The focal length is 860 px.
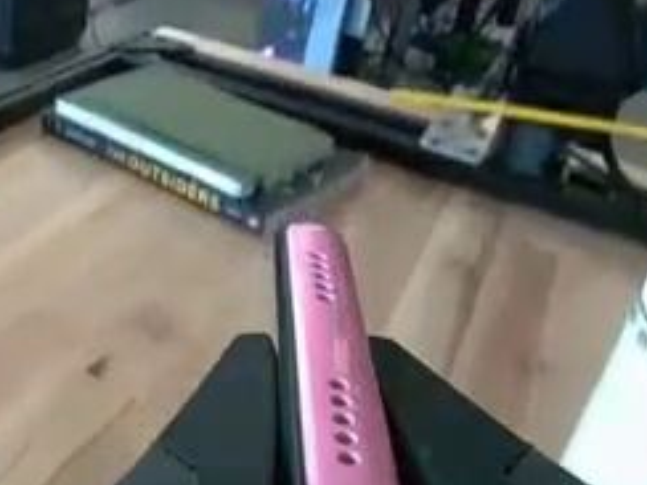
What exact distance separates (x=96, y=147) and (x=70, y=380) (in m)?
0.257

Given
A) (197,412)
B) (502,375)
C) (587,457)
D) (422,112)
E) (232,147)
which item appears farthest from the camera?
(422,112)

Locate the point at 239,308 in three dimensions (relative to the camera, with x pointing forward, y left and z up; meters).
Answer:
(0.502, 0.050, -0.039)

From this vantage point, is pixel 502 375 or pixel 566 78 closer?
pixel 502 375

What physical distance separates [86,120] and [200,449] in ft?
1.948

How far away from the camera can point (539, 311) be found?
573 millimetres

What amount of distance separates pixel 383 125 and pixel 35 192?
317 mm

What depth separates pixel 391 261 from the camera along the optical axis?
23.13 inches

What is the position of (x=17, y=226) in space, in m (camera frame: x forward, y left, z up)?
(0.527, 0.195, 0.010)

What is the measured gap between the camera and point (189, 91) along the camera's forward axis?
0.713m

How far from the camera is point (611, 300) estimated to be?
60.3 cm

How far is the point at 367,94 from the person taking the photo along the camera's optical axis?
841 millimetres

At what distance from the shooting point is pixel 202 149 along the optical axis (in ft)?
2.020

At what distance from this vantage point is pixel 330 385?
86 mm

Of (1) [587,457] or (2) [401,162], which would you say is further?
(2) [401,162]

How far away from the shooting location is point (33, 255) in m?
0.502

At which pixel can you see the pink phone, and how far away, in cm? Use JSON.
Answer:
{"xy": [327, 449], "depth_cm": 7.8}

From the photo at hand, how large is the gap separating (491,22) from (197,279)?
8.364 ft
